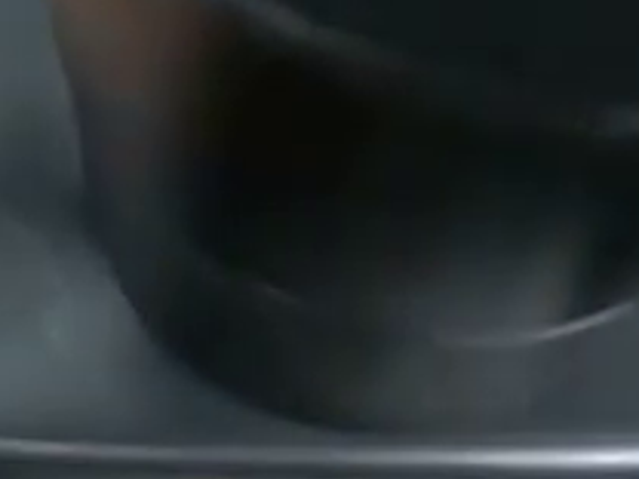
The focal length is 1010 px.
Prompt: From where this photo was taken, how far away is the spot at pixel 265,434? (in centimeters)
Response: 7 cm

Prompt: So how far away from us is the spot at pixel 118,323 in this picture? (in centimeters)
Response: 7 cm

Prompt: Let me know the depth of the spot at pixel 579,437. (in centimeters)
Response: 7 cm

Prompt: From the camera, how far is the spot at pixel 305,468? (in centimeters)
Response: 7 cm

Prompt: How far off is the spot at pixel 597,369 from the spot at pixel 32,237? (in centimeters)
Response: 4 cm

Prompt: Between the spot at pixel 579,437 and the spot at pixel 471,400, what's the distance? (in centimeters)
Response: 1 cm

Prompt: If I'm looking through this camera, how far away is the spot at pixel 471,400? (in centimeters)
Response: 7 cm

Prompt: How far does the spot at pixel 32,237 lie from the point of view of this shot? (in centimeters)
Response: 7 cm

